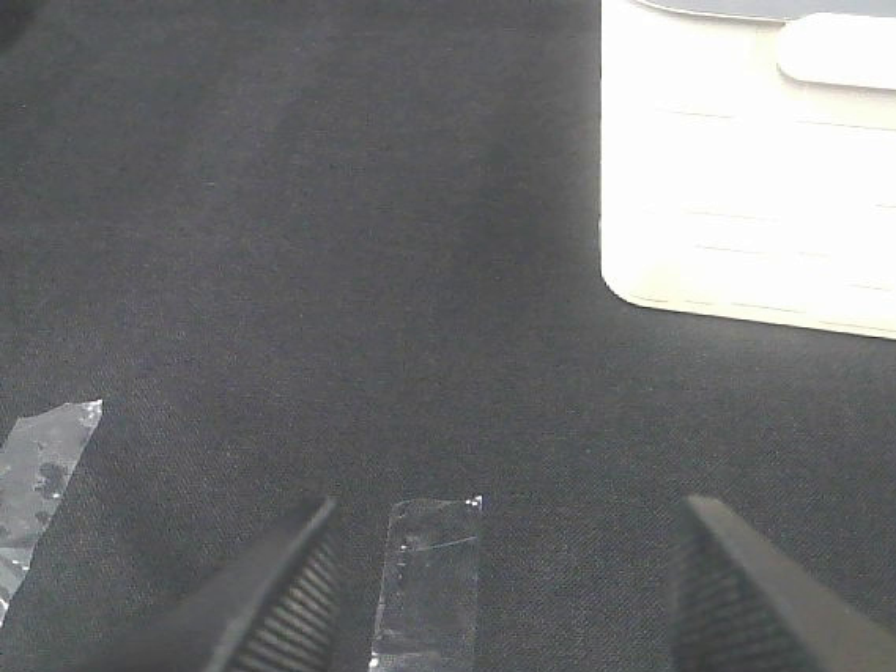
left-right and up-down from the gripper axis to the tape strip at (x=427, y=616):
Left 1 inch; down 6 inches
the tape strip at (x=427, y=616) depth along approach from fingertips:
7 inches
